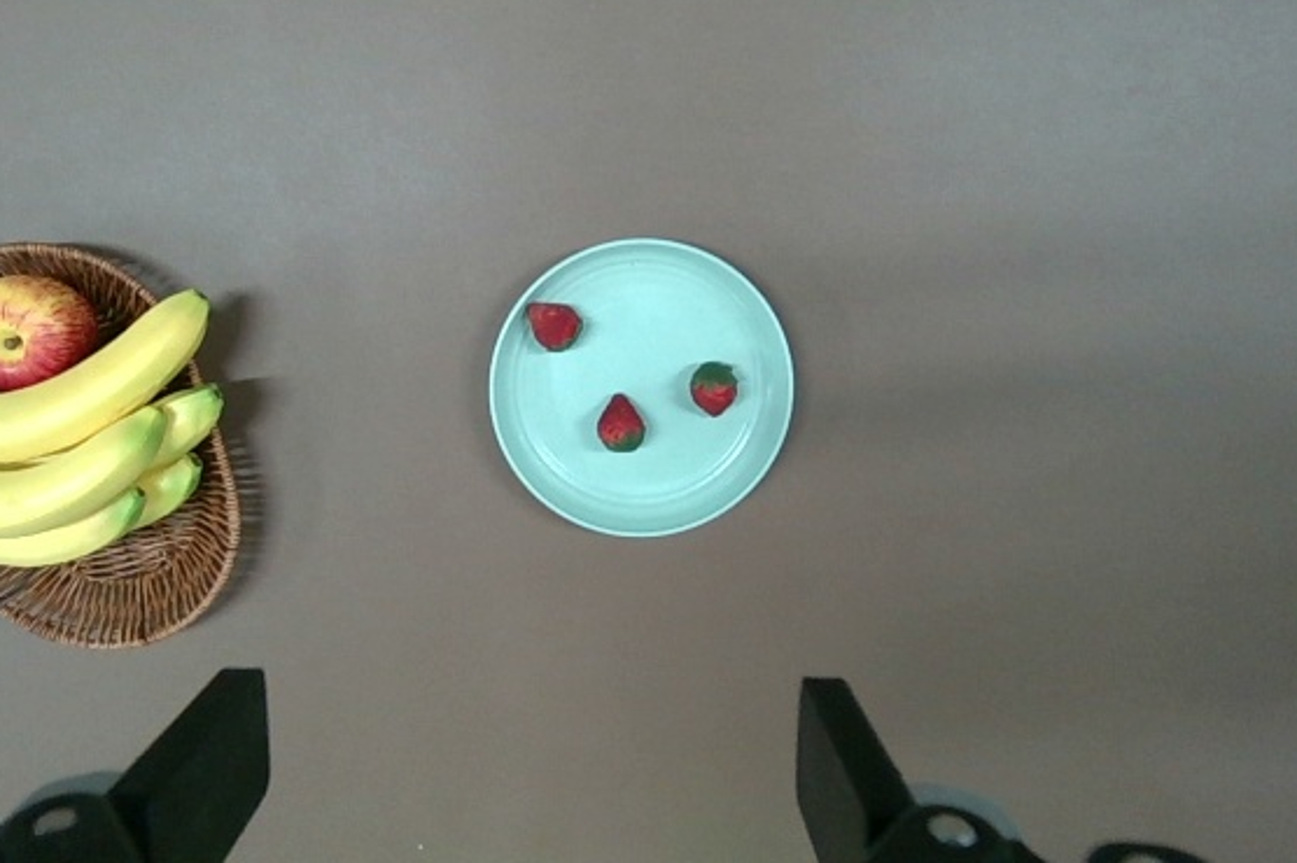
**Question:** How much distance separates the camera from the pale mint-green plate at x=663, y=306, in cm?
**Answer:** Somewhere near 60.3 centimeters.

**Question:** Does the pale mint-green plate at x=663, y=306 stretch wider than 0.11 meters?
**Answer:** yes

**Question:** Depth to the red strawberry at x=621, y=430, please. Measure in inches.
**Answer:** The red strawberry at x=621, y=430 sits about 23.2 inches away.

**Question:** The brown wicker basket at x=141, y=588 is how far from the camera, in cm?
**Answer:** Roughly 63.1 centimeters.

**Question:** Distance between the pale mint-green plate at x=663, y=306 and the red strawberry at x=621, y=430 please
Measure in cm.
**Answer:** Best guess: 8.8 centimeters.

